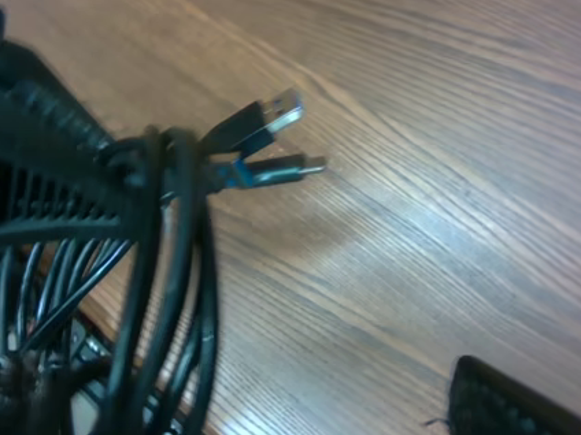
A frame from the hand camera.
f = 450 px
Which of the point at 526,231 and the point at 140,186 is the camera farther from?
Answer:
The point at 526,231
What depth would a depth sensor at the camera report for the point at 292,204? In inches, please. A rough figure will do.
Answer:
18 inches
Which is closer to the camera if you compare the point at 99,38 and the point at 358,22?
Answer:
The point at 358,22
Check whether the distance from the camera to the point at 440,385 is below 30 inches. Reply YES or NO.
Answer:
YES
Checking: how far is the point at 578,339 from my camera right now? In inches, please. A rough figure will do.
Answer:
15 inches
